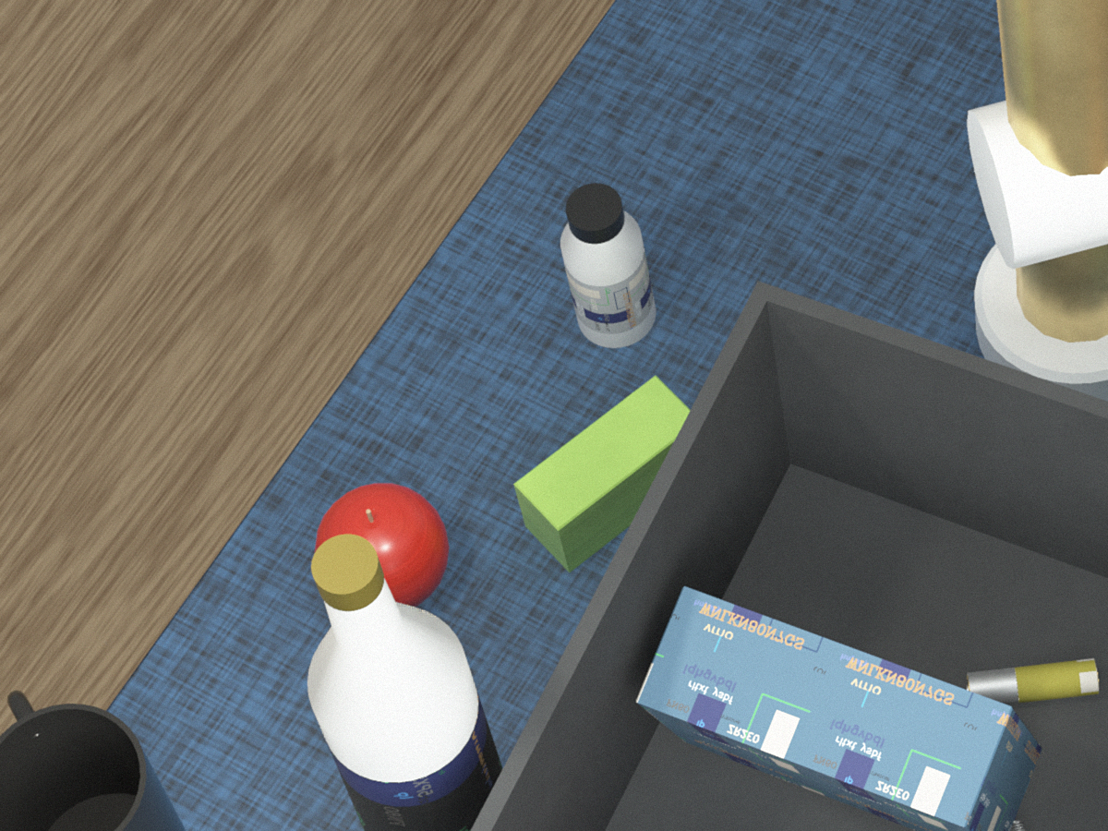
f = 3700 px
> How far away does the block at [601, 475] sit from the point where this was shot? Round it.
6 ft
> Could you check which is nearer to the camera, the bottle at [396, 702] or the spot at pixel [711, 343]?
the bottle at [396, 702]
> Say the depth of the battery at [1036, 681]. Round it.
6 ft
